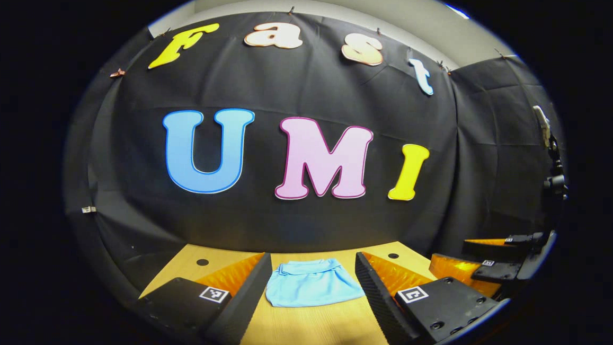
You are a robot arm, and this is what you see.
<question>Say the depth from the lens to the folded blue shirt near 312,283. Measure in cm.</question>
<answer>44.4 cm</answer>
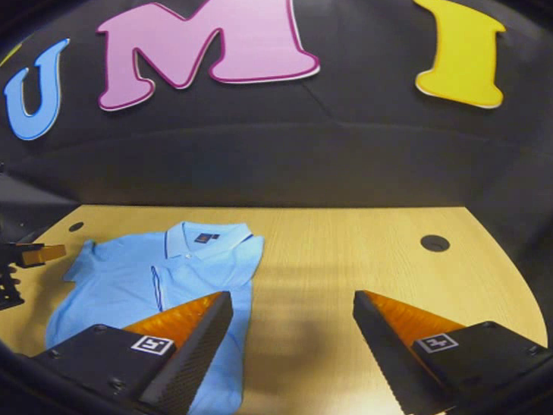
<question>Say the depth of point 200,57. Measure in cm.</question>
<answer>28.7 cm</answer>
